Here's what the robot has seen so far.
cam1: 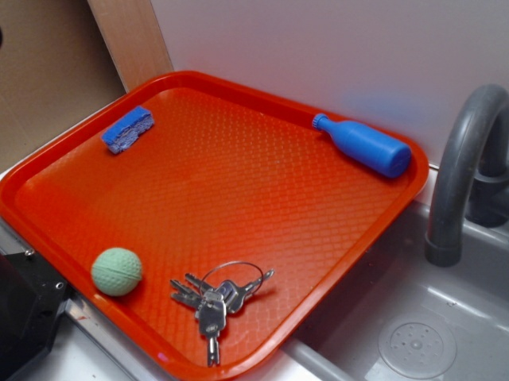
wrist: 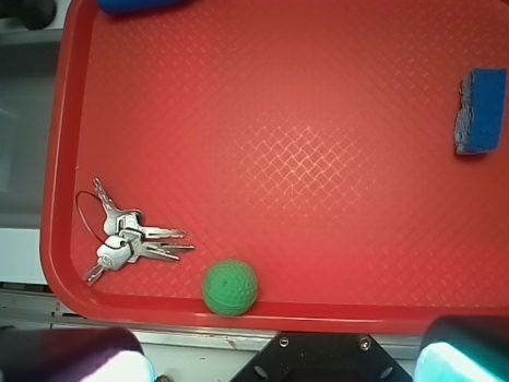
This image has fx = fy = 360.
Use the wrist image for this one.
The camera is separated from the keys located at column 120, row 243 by 11 inches.
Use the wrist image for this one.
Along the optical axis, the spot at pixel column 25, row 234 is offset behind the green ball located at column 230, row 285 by 2 inches.
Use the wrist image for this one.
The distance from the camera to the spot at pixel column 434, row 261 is 11 inches.
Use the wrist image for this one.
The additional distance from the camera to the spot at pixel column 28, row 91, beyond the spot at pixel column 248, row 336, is 2 inches.
